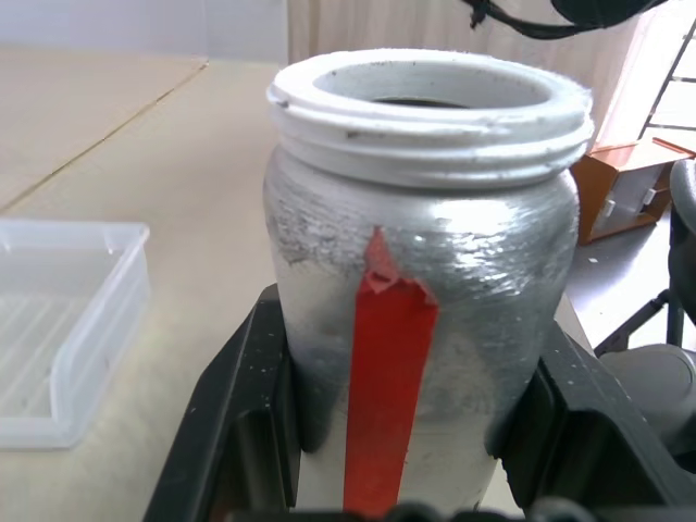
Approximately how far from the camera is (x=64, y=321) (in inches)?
8.53

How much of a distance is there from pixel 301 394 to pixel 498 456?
3.6cm

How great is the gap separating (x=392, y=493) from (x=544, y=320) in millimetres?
38

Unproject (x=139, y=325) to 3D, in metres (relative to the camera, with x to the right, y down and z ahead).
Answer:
(-0.111, 0.033, 0.223)

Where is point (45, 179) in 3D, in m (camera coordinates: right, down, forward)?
(-0.251, -0.068, 0.345)

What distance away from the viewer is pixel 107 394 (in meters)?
0.19

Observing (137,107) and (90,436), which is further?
(137,107)

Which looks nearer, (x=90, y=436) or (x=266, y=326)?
(x=266, y=326)

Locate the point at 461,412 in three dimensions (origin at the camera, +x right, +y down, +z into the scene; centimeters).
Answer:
(1.6, 2.2, 6.2)

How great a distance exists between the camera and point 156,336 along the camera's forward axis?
0.715 ft

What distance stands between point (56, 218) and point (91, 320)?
165mm

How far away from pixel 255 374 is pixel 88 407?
0.517ft

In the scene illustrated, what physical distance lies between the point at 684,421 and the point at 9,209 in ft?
1.80

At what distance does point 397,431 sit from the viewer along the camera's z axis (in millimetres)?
62

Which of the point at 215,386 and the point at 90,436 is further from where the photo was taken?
the point at 90,436

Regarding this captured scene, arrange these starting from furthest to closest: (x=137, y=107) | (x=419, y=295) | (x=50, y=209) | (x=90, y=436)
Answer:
(x=137, y=107)
(x=50, y=209)
(x=90, y=436)
(x=419, y=295)

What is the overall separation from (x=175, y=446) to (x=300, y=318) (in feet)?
0.08

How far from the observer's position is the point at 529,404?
0.07 m

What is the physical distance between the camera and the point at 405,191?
0.05 metres

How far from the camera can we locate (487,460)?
0.07 meters

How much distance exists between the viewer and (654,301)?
28.00 inches

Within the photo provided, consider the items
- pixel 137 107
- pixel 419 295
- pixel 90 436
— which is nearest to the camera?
pixel 419 295

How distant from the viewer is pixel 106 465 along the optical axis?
16.4cm
